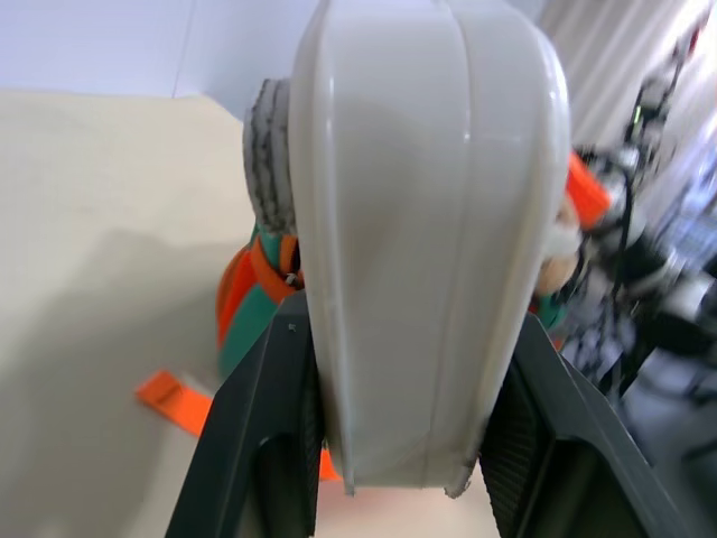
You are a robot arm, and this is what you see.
Please tell me the depth of the point at 388,66 as seen from the camera. -> 2.3 inches
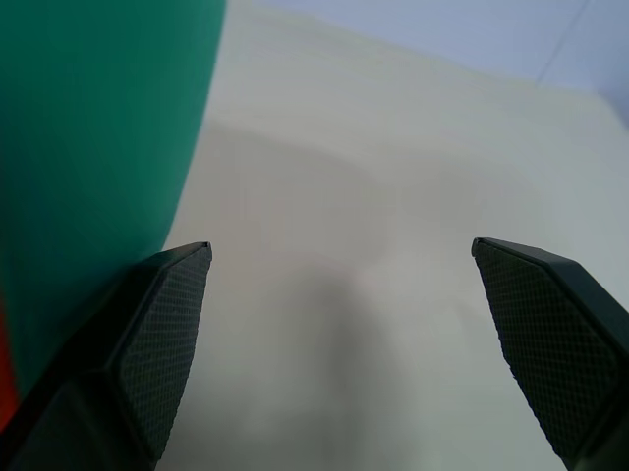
Please tell me the depth of the point at 331,396 as seen from the camera. -> 4.5 inches
